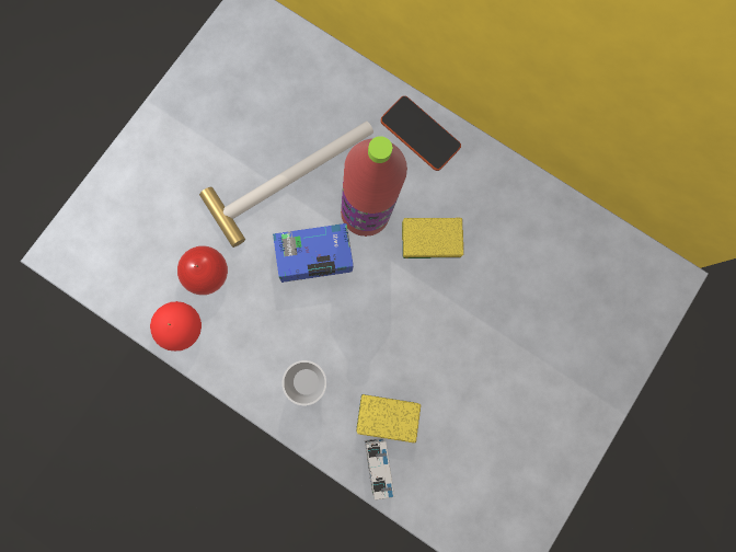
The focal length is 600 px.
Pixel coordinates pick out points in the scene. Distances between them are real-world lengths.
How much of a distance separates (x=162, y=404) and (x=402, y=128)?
1142 millimetres

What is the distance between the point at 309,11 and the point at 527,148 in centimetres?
49.3

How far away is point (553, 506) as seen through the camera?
1.003 m

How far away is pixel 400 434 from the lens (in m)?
0.970

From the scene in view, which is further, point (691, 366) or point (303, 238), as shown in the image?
point (691, 366)

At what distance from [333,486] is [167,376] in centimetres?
59.1

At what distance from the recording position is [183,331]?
938mm

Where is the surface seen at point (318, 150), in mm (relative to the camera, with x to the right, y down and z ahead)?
(-89, -222, 1053)

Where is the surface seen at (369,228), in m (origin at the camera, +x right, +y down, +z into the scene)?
(0.002, -0.079, 0.996)

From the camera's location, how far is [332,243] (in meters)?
0.986

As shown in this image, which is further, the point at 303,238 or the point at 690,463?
the point at 690,463

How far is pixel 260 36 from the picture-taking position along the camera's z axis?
3.612 feet

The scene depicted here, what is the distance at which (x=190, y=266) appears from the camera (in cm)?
95.1

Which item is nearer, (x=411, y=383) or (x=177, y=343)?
(x=177, y=343)

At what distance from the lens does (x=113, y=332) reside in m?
1.764

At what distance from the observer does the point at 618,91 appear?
85.5cm

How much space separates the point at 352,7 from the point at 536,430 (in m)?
0.798
